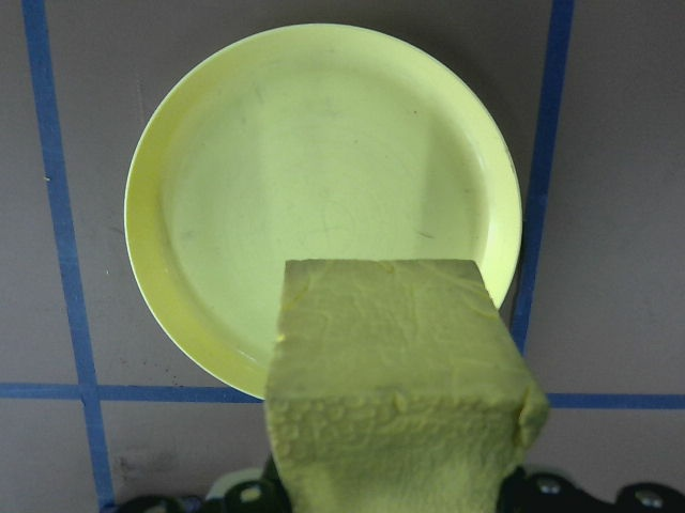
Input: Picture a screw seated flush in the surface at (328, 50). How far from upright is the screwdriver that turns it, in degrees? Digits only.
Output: 34
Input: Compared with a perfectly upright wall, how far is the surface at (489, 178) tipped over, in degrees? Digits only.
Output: 59
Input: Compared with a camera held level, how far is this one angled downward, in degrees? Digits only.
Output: 72
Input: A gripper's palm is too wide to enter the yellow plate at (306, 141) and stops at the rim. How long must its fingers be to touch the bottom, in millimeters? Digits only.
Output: 15
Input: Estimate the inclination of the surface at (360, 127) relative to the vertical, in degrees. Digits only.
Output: 89
